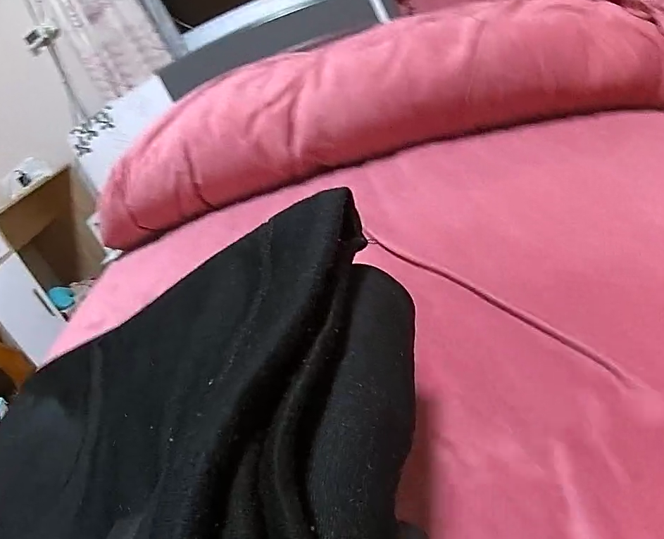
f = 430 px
1. The spot at (x=386, y=267) and the spot at (x=81, y=293): which is further from the camera?
spot at (x=81, y=293)
2. Camera-to-spot at (x=217, y=469) range, in mm? A rough figure will do. Leave out the unit.
85
3. Please report the distance between the lens and the spot at (x=277, y=41). (Unit: mm) A rough figure will do. Leave out the unit.
1623
4. Camera-to-spot at (x=415, y=156) range, in mm? A rough figure will do. Leave out the unit.
601
5. Looking at this photo, is the spot at (x=400, y=236) or the spot at (x=279, y=327) farther from where the picture was taken?
spot at (x=400, y=236)
